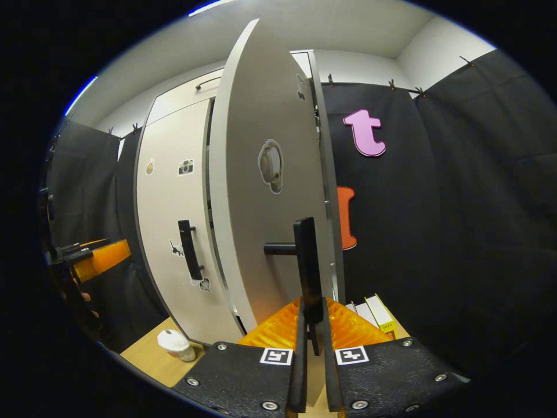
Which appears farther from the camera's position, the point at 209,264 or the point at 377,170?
the point at 377,170

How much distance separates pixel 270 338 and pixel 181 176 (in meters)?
0.316

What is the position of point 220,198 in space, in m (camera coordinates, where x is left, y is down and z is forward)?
(0.039, -0.008, 0.118)

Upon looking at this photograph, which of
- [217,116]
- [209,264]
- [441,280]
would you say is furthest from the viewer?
[441,280]

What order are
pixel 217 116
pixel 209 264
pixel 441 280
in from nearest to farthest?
pixel 217 116 < pixel 209 264 < pixel 441 280

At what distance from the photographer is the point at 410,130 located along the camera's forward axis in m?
0.590

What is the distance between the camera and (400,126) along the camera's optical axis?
601mm

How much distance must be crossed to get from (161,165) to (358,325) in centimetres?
39.9

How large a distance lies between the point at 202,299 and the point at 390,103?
106.2 centimetres

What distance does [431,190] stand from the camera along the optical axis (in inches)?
21.99

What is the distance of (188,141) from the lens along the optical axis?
304 mm

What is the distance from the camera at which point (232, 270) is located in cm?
11.8

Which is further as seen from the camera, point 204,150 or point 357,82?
point 357,82

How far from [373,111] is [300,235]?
0.819 meters

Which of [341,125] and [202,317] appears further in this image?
[341,125]

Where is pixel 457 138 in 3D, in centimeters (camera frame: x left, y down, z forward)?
(-70.3, -34.6, 43.0)

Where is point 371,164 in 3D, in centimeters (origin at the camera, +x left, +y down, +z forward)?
(-34.7, -19.9, 62.0)

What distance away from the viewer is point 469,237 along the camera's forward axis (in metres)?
0.407

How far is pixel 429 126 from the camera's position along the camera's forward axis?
56.1 centimetres

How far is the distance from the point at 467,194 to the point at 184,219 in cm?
88.4

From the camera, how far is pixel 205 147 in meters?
0.306

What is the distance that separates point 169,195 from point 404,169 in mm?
765

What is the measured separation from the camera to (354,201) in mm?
626
